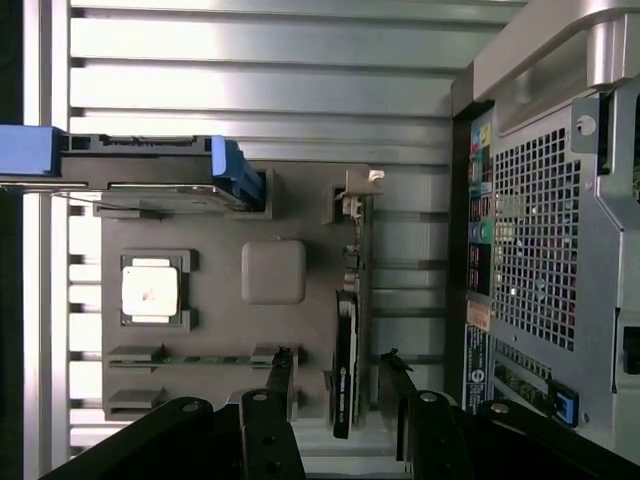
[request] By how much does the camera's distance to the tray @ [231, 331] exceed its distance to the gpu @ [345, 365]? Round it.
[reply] ~7 centimeters
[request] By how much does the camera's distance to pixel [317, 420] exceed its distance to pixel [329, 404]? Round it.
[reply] ~5 centimeters
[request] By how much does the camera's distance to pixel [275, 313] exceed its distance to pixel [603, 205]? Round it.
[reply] ~15 centimeters
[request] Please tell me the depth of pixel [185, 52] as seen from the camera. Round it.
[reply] ~32 centimeters
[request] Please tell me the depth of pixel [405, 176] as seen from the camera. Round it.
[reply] ~33 centimeters
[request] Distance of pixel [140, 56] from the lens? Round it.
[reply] ~32 centimeters
